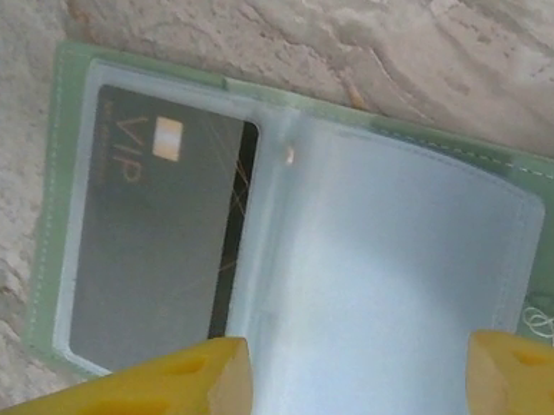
To set a sponge in the same half of the image as the black credit card near (x=171, y=163), should the robot put it in the right or left half? Answer: left
When the gripper slides sideways to push the black credit card near (x=171, y=163), which side of the gripper trails, left or right, from the camera's view? Answer: right
